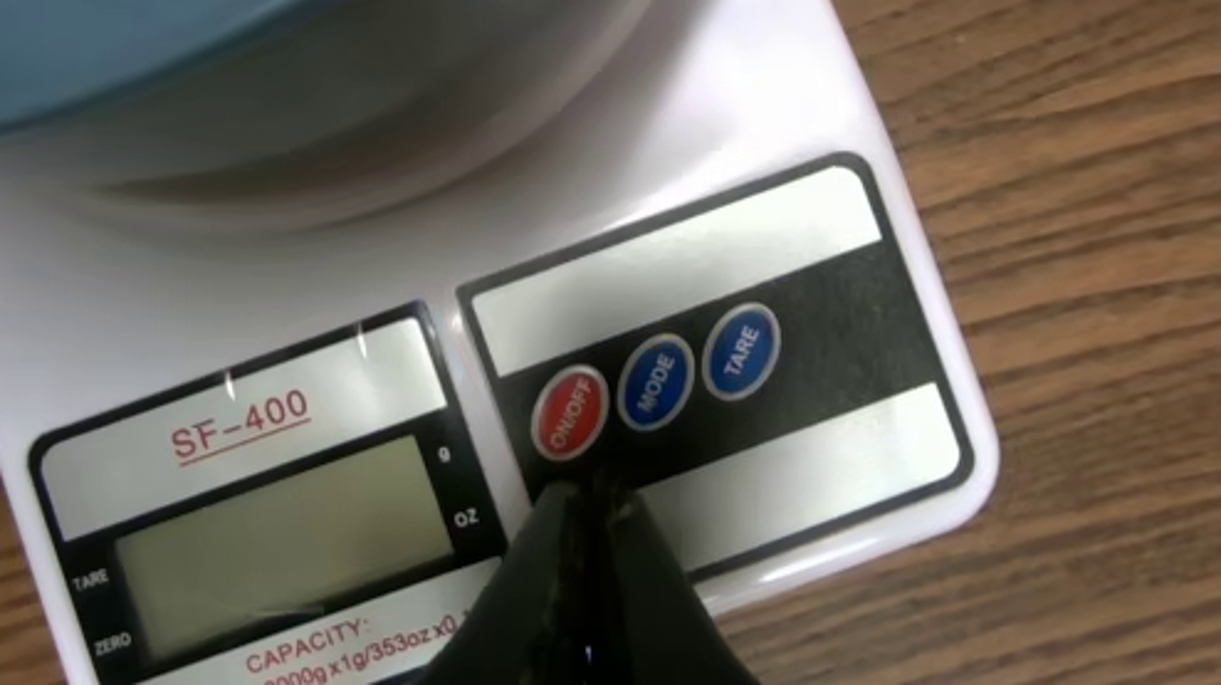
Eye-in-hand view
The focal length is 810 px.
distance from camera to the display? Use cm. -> 12.5
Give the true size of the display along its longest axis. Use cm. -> 5.0
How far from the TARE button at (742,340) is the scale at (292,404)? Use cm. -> 7.1
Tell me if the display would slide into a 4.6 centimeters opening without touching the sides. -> yes
